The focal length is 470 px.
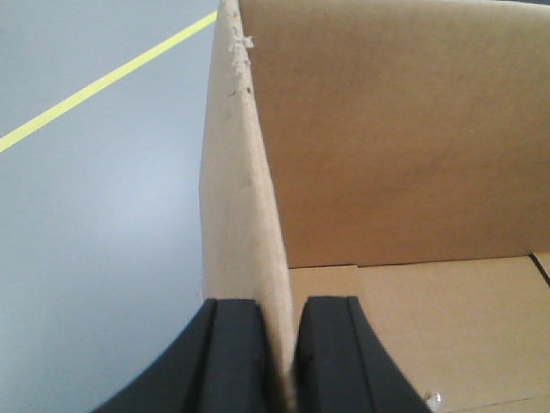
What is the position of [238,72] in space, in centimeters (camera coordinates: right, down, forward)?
(-1.2, -4.2, 14.4)

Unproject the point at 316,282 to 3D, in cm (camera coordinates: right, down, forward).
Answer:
(3.3, 6.0, 37.0)

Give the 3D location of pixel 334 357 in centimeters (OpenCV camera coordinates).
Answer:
(1.1, 2.7, 8.5)

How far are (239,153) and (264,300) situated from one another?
0.048 meters

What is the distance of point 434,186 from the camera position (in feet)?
1.035

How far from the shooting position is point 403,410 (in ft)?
0.239

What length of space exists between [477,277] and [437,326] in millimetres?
65

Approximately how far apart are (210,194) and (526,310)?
1.002ft

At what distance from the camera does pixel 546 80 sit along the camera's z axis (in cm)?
25.2

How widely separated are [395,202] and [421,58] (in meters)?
0.117

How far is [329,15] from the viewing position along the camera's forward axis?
0.648 feet

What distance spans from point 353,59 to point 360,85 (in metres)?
0.017

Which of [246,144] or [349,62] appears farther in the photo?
[349,62]

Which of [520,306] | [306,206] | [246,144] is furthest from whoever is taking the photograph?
[520,306]

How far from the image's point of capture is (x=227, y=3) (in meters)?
0.172

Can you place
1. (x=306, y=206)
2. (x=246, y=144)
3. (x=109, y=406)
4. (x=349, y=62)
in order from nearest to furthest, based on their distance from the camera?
(x=109, y=406)
(x=246, y=144)
(x=349, y=62)
(x=306, y=206)

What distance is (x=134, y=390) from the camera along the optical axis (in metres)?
0.075

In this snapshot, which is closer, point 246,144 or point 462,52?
point 246,144

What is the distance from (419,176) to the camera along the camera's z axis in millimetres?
304

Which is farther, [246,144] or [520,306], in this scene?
[520,306]

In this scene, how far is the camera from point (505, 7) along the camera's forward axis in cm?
21.3

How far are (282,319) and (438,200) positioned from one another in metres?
0.258

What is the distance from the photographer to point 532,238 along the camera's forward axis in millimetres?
391
